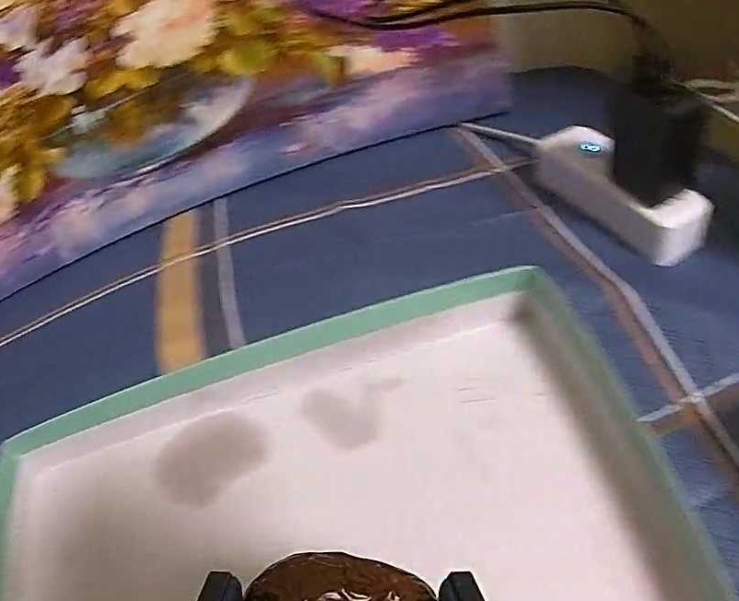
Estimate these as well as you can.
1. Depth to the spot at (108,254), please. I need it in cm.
Approx. 42.0 cm.
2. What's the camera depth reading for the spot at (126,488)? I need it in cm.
Approx. 24.9 cm.
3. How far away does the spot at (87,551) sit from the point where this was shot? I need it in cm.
Approx. 22.5 cm.
